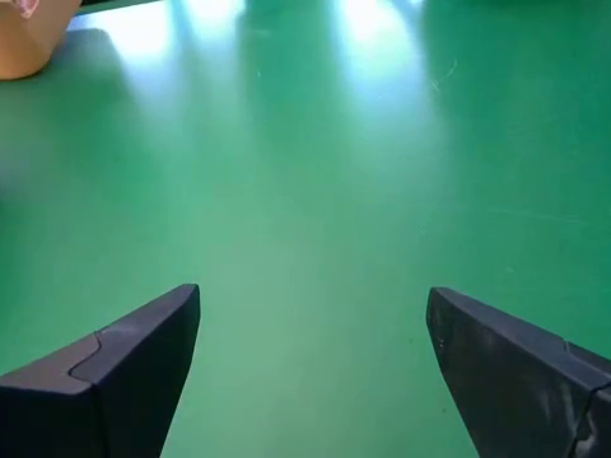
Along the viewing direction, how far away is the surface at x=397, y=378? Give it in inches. 7.0 in
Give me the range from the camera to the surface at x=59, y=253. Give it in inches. 9.5 in
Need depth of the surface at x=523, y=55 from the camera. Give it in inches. 13.1 in
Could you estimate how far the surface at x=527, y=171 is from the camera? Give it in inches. 9.8 in
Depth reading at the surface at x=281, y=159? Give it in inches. 11.0 in
